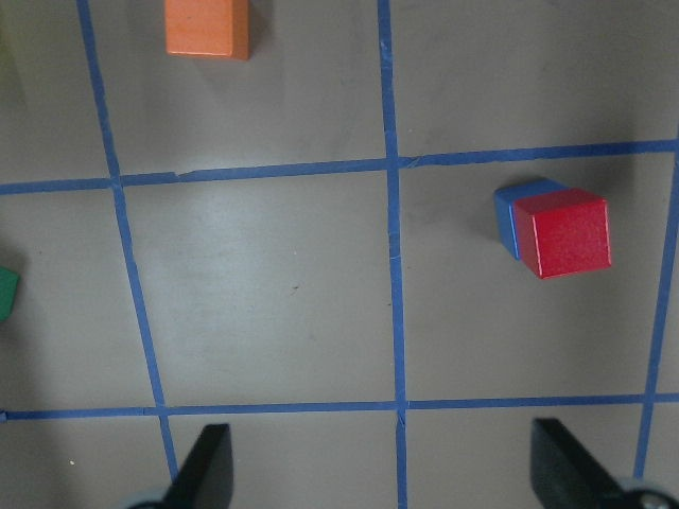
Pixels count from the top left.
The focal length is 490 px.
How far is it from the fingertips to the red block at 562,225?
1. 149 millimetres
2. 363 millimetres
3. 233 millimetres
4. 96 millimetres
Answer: 3.
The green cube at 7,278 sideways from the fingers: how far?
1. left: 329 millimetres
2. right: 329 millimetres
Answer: 1.
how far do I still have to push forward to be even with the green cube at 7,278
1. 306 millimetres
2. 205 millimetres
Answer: 1.
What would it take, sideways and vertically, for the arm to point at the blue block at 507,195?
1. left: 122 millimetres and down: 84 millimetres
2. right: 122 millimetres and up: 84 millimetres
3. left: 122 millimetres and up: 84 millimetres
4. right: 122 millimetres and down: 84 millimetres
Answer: 2.
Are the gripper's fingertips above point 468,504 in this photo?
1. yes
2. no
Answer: 1.
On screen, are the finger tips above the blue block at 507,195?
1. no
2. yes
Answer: 1.
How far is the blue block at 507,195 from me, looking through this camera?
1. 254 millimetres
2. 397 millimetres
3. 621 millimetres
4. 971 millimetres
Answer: 2.
